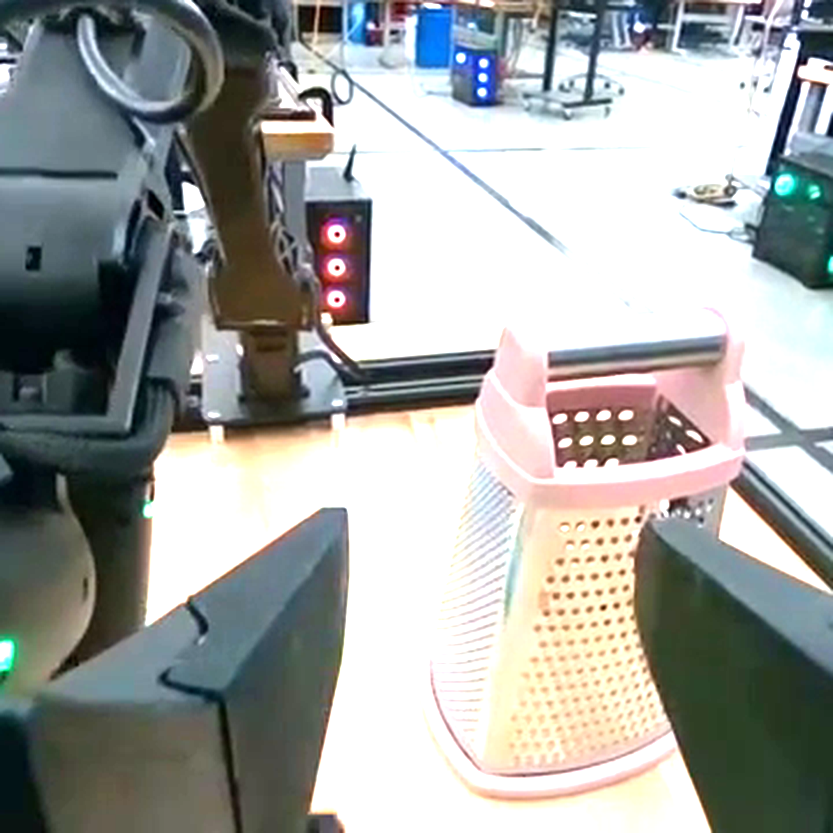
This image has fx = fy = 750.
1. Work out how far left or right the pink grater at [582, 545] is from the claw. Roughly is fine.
Right by 57 mm
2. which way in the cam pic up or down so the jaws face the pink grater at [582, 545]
Down
